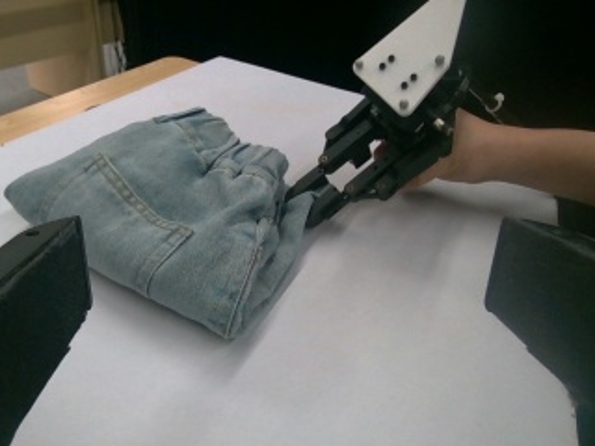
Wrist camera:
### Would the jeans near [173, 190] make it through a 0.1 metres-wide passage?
no

